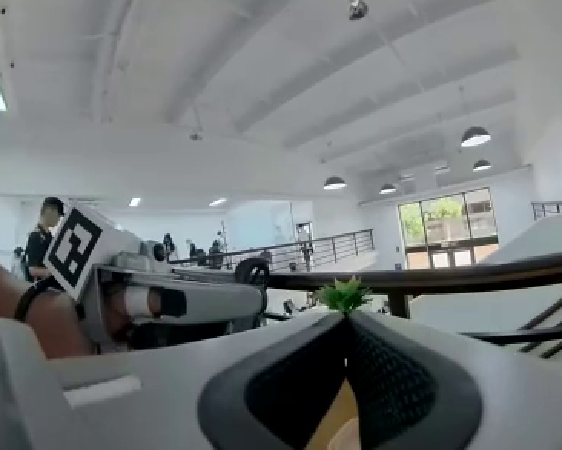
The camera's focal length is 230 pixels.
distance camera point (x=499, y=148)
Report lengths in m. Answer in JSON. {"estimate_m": 4.145}
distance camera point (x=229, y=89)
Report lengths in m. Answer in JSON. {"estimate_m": 3.813}
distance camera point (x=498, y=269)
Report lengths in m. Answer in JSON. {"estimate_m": 0.468}
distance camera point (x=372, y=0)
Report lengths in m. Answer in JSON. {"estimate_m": 1.915}
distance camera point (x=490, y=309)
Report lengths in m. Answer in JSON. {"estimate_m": 1.375}
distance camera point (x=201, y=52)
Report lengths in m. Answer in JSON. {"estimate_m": 2.817}
